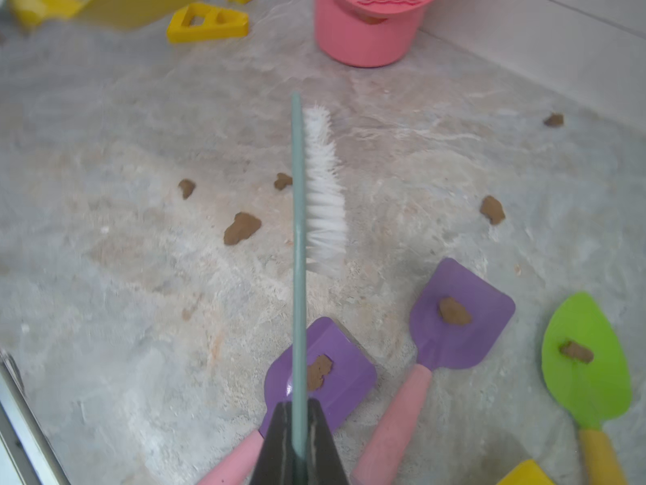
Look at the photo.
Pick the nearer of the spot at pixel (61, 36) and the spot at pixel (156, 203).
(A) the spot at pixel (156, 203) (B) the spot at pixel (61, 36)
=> A
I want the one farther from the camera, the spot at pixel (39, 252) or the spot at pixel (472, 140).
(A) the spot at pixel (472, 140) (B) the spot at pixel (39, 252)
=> A
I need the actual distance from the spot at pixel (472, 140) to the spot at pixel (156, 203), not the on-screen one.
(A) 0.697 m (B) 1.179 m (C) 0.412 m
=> C
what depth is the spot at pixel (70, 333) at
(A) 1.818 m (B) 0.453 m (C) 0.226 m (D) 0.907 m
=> C
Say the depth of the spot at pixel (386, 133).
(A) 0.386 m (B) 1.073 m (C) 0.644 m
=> A
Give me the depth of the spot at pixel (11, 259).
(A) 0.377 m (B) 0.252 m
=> B
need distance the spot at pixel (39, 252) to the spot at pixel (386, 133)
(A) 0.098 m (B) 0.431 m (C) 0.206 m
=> B
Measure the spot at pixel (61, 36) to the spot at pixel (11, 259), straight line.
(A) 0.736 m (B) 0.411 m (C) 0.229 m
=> B
